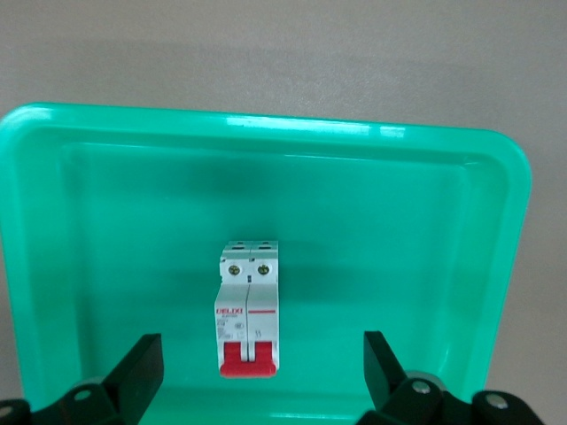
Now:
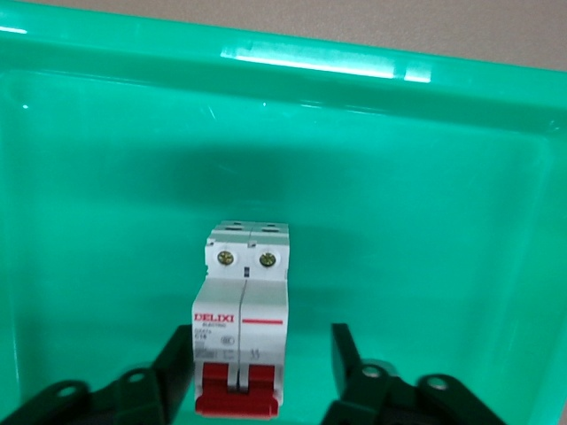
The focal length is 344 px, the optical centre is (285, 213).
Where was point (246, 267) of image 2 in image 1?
[249, 275]
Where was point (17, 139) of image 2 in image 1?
[74, 189]
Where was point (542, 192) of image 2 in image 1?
[463, 207]
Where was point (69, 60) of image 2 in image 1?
[114, 135]
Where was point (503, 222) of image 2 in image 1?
[438, 230]
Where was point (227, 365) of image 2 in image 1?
[239, 342]
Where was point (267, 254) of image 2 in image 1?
[263, 265]
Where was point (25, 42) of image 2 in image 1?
[87, 128]
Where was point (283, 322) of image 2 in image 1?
[275, 311]
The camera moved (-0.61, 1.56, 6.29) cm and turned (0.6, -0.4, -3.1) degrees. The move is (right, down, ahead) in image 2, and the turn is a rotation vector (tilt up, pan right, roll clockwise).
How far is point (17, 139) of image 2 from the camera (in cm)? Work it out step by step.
In image 1: (74, 189)
Lens distortion: small
Without the rotation = (74, 189) rotated by (-0.6, 0.4, 3.1) degrees = (79, 181)
Parallax in x = 79 - 17 = 62 px
Pixels from centre = 79 - 285 = -206 px
Depth = (focal length * move right - pixels from centre * move ahead) / parallax = (344 * (-0.61) - (-206) * 6.29) / 62 = (-209.84 - (-1295.74)) / 62 = 1085.9 / 62 = 17.5 cm
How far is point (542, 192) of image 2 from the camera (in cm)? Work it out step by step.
In image 1: (463, 207)
Lens distortion: small
Without the rotation = (463, 207) rotated by (-0.6, 0.4, 3.1) degrees = (466, 220)
Parallax in x = 466 - 542 = -76 px
Pixels from centre = 466 - 285 = 181 px
Depth = (focal length * move right - pixels from centre * move ahead) / parallax = (344 * (-0.61) - 181 * 6.29) / (-76) = (-209.84 - 1138.49) / (-76) = -1348.33 / (-76) = 17.7 cm
